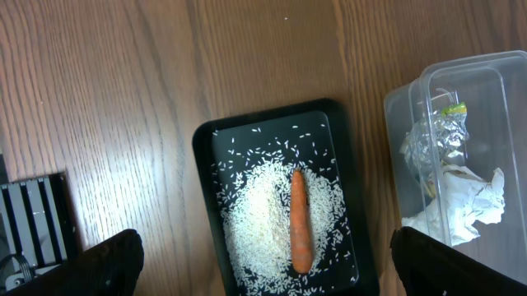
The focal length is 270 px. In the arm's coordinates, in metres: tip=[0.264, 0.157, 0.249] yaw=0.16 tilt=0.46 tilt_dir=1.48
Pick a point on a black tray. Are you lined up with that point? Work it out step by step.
Black tray: pixel (204, 164)
Spot straight below the gripper: (240, 172)
Error right in the picture ≈ -0.046 m
Error up in the picture ≈ 0.008 m
Picture right, in the arm's axes = (cos(yaw), sin(yaw)) = (cos(0.16), sin(0.16)) = (0.987, 0.159)
Picture up, in the arm's axes = (-sin(yaw), cos(yaw)) = (-0.159, 0.987)
Move = error right × picture right + error up × picture up = -0.046 × (0.987, 0.159) + 0.008 × (-0.159, 0.987) = (-0.047, 0.001) m
Target = tip + move = (0.264, 0.157) + (-0.047, 0.001) = (0.217, 0.158) m
Length of the move = √((-0.047)² + 0.001²) = 0.047 m
Lined up (within 0.02 m)? 0.047 ≥ 0.02, so no
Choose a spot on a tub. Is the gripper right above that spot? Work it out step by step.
Tub: pixel (502, 90)
Spot straight below the gripper: (240, 172)
Error right in the picture ≈ 0.313 m
Error up in the picture ≈ 0.105 m
Picture right, in the arm's axes = (cos(yaw), sin(yaw)) = (cos(0.16), sin(0.16)) = (0.987, 0.159)
Picture up, in the arm's axes = (-sin(yaw), cos(yaw)) = (-0.159, 0.987)
Move = error right × picture right + error up × picture up = 0.313 × (0.987, 0.159) + 0.105 × (-0.159, 0.987) = (0.292, 0.153) m
Target = tip + move = (0.264, 0.157) + (0.292, 0.153) = (0.556, 0.310) m
Length of the move = √(0.292² + 0.153²) = 0.330 m
Lined up (within 0.02 m)? 0.330 ≥ 0.02, so no
